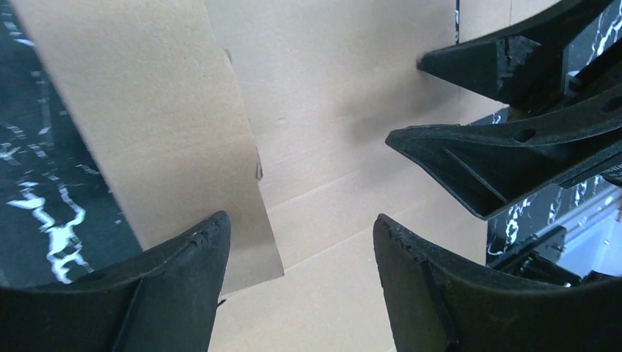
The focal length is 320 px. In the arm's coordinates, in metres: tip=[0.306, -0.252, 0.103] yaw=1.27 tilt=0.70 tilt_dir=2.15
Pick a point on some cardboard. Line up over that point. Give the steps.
Cardboard: at (135, 60)
Going straight down, the gripper lands at: (244, 167)
Offset right in the picture ≈ -0.058 m
Offset up in the picture ≈ 0.070 m
Picture right, in the arm's axes = (cos(yaw), sin(yaw)) = (cos(1.27), sin(1.27)) = (0.296, 0.955)
Picture up, in the arm's axes = (-sin(yaw), cos(yaw)) = (-0.955, 0.296)
Move = offset right × picture right + offset up × picture up = -0.058 × (0.296, 0.955) + 0.070 × (-0.955, 0.296) = (-0.084, -0.035) m
New position = tip + move = (0.306, -0.252) + (-0.084, -0.035) = (0.222, -0.287) m
Distance to move = √((-0.084)² + (-0.035)²) = 0.091 m
Lined up already (within 0.02 m)? 0.091 ≥ 0.02, so no
